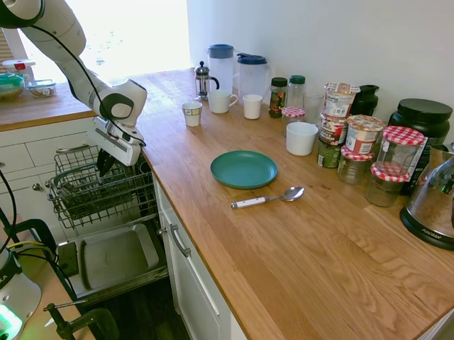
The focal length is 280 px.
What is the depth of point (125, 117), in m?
0.835
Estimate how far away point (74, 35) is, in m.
0.585
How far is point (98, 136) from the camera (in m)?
0.933
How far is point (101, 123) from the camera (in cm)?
92.4
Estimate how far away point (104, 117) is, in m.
0.797
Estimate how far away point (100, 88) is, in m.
0.779
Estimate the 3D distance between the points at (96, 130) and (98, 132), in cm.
1.4
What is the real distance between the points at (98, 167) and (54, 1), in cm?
54.8
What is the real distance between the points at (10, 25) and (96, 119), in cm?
52.6
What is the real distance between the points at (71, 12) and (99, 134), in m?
0.430
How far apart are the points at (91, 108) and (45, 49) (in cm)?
22.4
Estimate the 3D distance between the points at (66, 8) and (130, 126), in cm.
38.8
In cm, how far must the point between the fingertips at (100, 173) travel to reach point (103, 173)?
1.7
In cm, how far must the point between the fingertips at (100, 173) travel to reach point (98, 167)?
2.7
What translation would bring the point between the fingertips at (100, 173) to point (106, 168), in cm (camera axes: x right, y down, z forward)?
3.0, -2.0, -2.4
